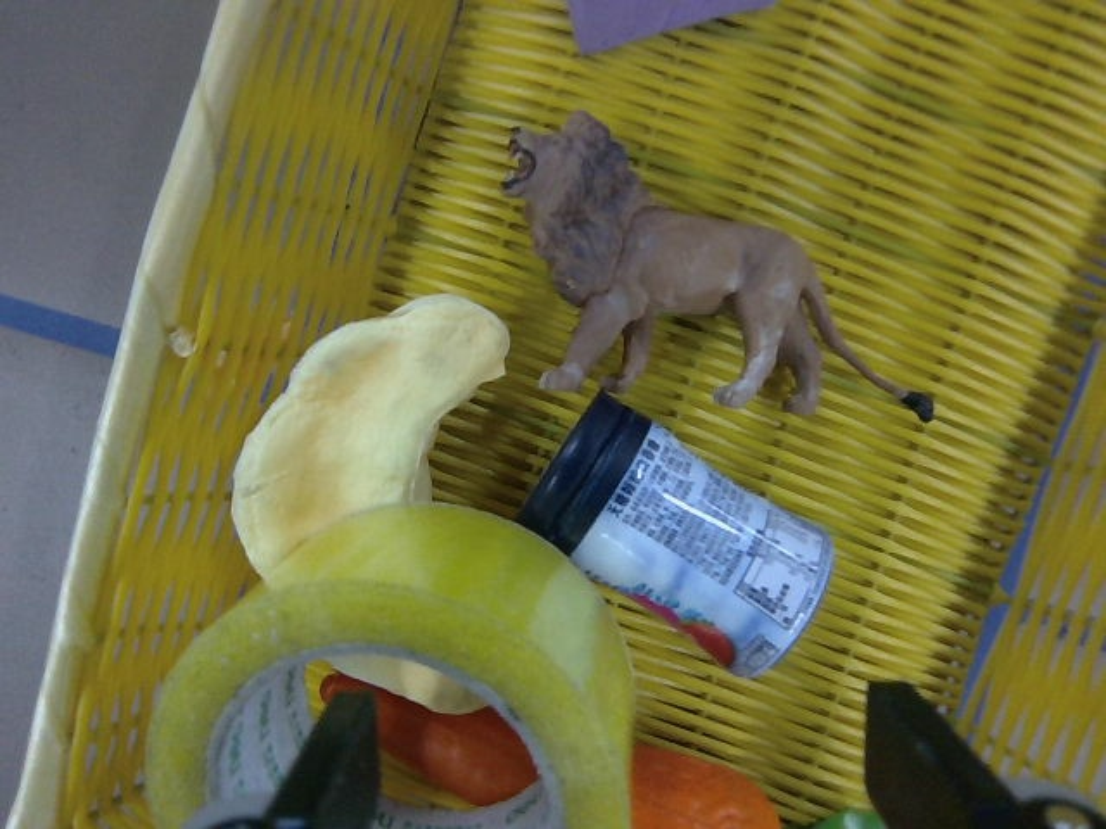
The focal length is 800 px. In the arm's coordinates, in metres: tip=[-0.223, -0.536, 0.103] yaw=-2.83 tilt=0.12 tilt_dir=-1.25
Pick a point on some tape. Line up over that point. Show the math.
Tape: pixel (451, 588)
Going straight down, the gripper lands at: (612, 682)
Gap right in the image ≈ -0.034 m
Gap up in the image ≈ 0.022 m
Image right, in the arm's axes = (cos(yaw), sin(yaw)) = (cos(-2.83), sin(-2.83)) = (-0.952, -0.307)
Image up, in the arm's axes = (-sin(yaw), cos(yaw)) = (0.307, -0.952)
Move = gap right × image right + gap up × image up = -0.034 × (-0.952, -0.307) + 0.022 × (0.307, -0.952) = (0.039, -0.011) m
New position = tip + move = (-0.223, -0.536) + (0.039, -0.011) = (-0.184, -0.547) m
Distance to move = √(0.039² + (-0.011)²) = 0.041 m
Lined up before the move (within 0.02 m)? 0.041 ≥ 0.02, so no
